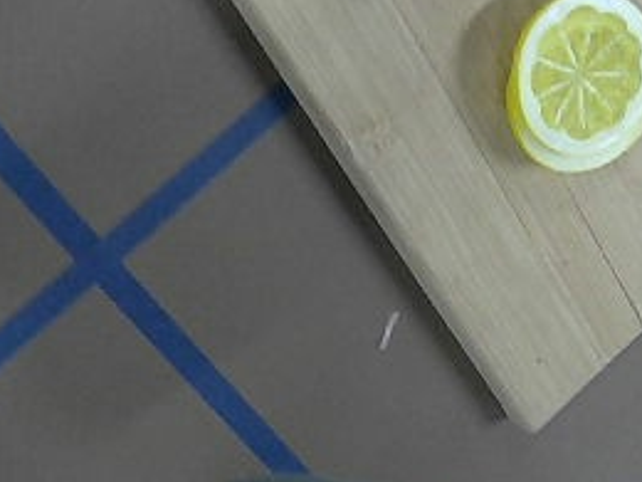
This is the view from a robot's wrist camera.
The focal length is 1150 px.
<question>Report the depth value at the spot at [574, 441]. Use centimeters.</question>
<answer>Somewhere near 48.0 centimeters.</answer>
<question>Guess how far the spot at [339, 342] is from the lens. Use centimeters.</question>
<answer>I'd estimate 41.8 centimeters.</answer>
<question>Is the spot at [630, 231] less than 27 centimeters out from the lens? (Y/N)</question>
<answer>N</answer>
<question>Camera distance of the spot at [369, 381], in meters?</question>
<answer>Estimated at 0.429 meters.</answer>
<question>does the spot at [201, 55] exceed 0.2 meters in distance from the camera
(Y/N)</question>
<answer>Y</answer>
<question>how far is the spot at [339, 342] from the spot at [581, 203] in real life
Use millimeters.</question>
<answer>It comes to 104 millimeters.</answer>
